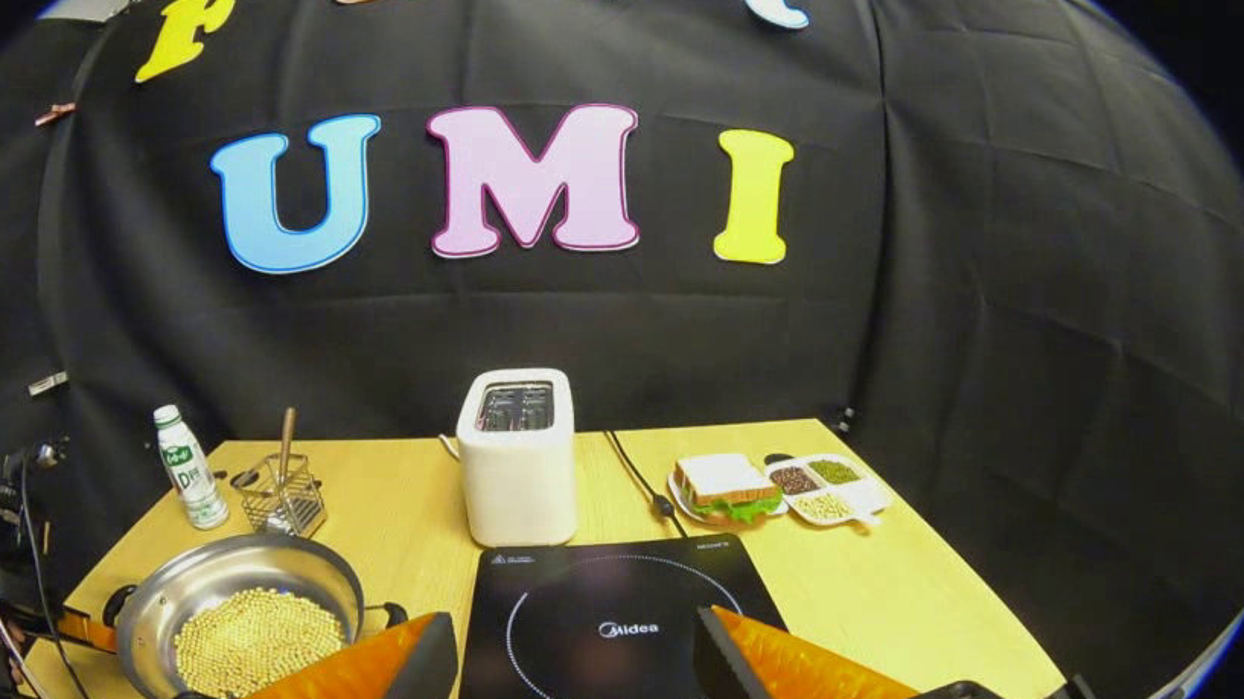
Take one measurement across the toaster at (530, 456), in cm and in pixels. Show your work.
Actual size ≈ 12.1 cm
Opposite edges: (459, 460), (575, 455)
Size in pixels = sqrt((575 - 459)^2 + (460 - 455)^2) = 116 px
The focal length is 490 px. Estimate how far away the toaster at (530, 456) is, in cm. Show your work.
Distance = focal length * actual size / size in pixels = 490 * 12.1 / 116 = 51.1 cm
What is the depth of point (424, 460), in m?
0.769
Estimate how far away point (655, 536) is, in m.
0.564
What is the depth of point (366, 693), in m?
0.091
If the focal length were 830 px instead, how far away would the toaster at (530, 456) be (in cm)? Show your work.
Distance = focal length * actual size / size in pixels = 830 * 12.1 / 116 = 86.6 cm
